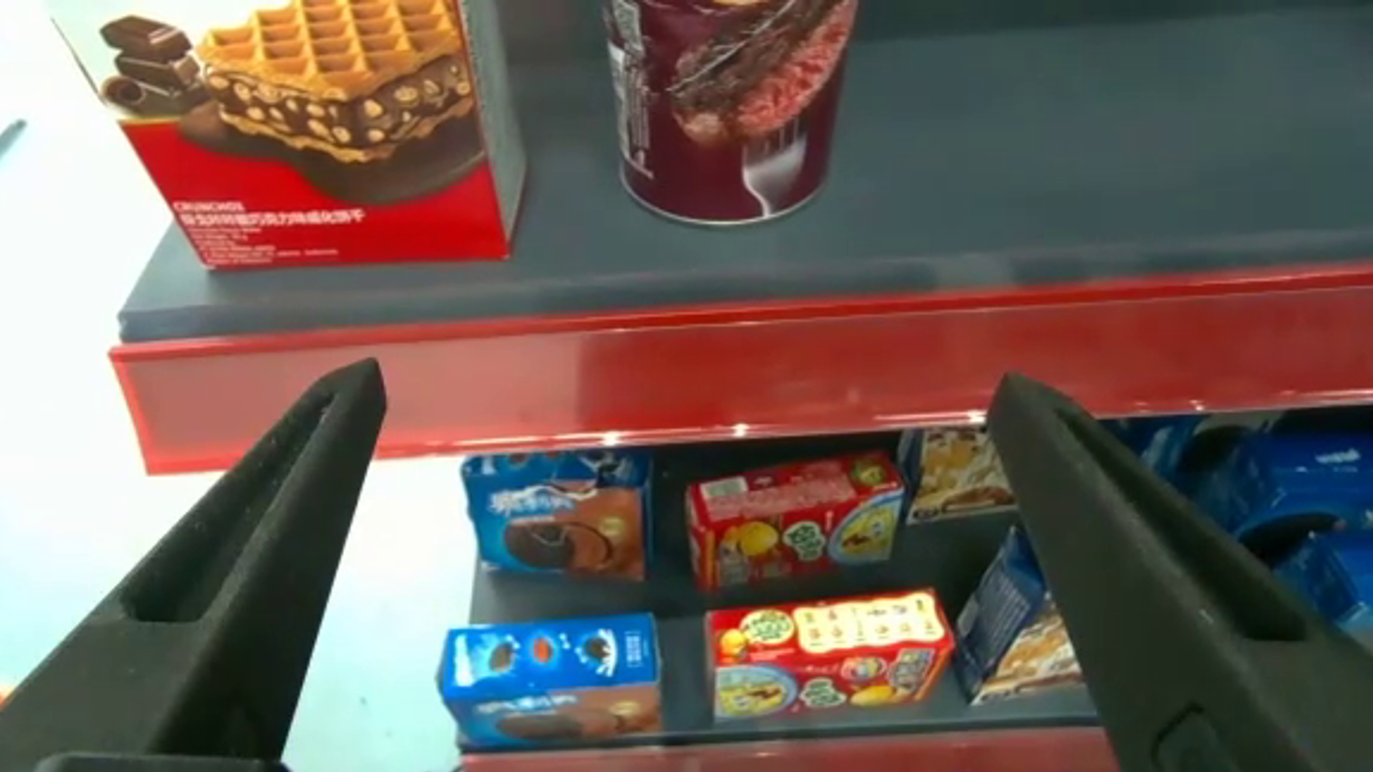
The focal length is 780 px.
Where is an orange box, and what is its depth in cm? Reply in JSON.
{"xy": [806, 656], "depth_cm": 46.0}
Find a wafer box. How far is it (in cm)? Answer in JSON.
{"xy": [315, 110], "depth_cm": 18.3}
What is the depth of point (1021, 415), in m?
0.12
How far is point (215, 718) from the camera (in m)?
0.08
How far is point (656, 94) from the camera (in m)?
0.20
